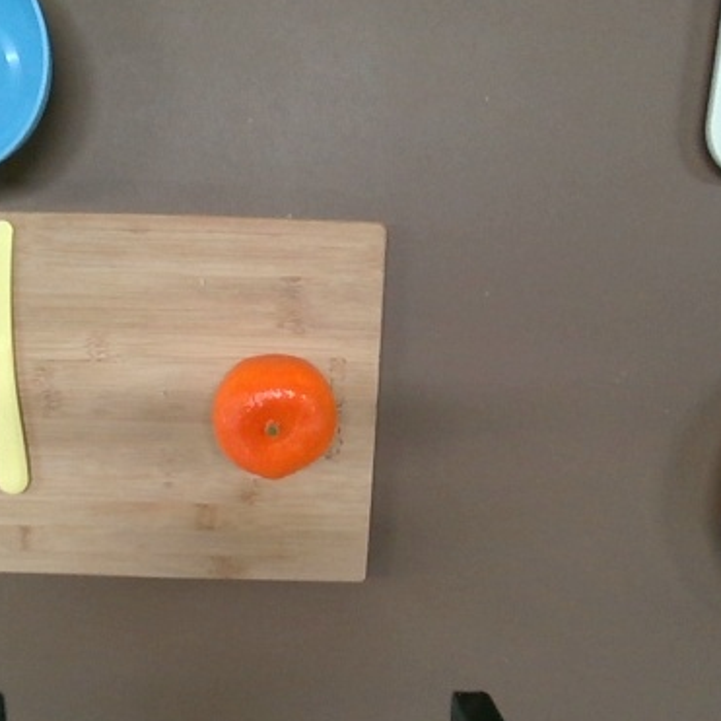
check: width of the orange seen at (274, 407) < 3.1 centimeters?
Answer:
No.
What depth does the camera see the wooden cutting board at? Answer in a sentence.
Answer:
The z-distance from the camera to the wooden cutting board is 47.0 centimeters.
